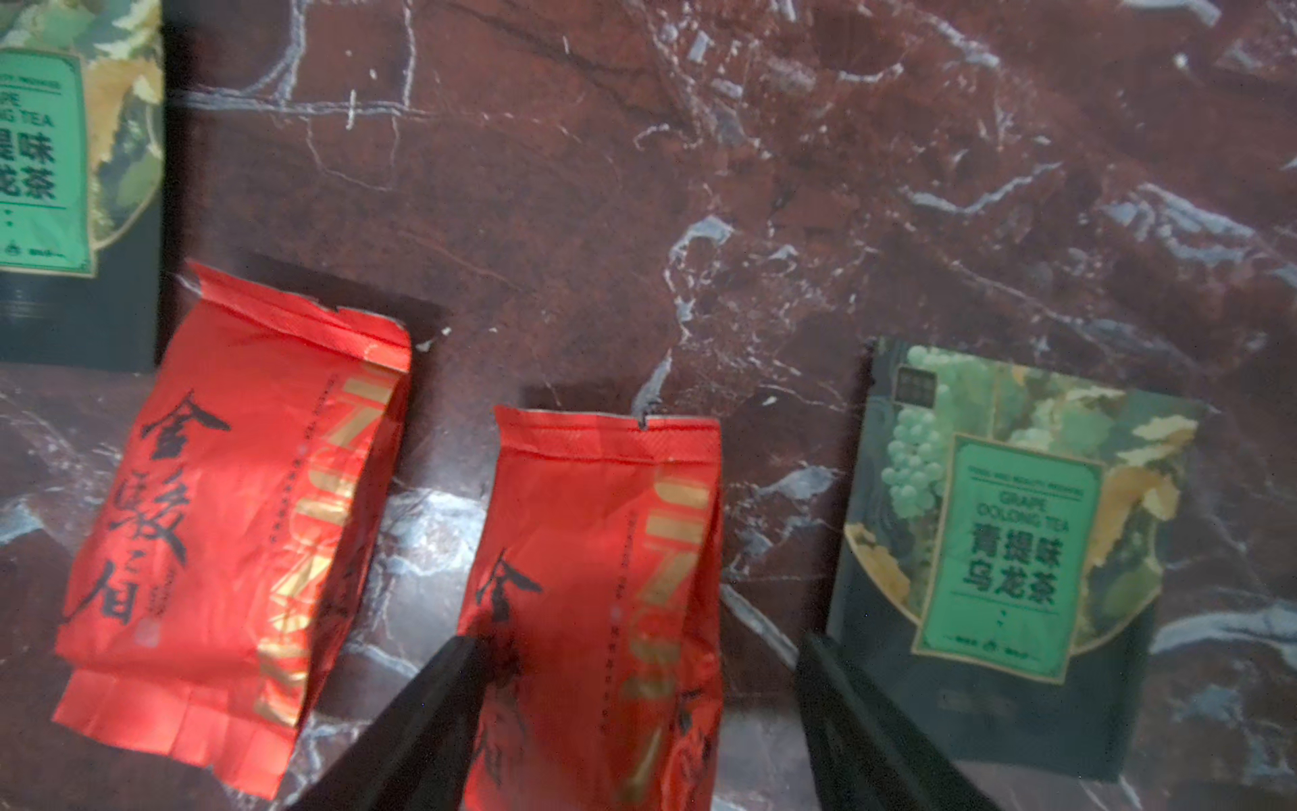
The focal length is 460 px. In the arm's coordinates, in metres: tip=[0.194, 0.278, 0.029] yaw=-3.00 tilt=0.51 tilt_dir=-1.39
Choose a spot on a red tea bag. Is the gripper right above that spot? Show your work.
Red tea bag: pixel (223, 561)
Going straight down, the gripper lands at: (640, 659)
Error right in the image ≈ -0.091 m
Error up in the image ≈ 0.017 m
Image right, in the arm's axes = (cos(yaw), sin(yaw)) = (cos(-3.00), sin(-3.00)) = (-0.990, -0.141)
Image up, in the arm's axes = (-sin(yaw), cos(yaw)) = (0.141, -0.990)
Move = error right × image right + error up × image up = -0.091 × (-0.990, -0.141) + 0.017 × (0.141, -0.990) = (0.092, -0.004) m
Target = tip + move = (0.194, 0.278) + (0.092, -0.004) = (0.286, 0.274) m
Distance to move = √(0.092² + (-0.004)²) = 0.092 m
Lined up (within 0.02 m)? 0.092 ≥ 0.02, so no
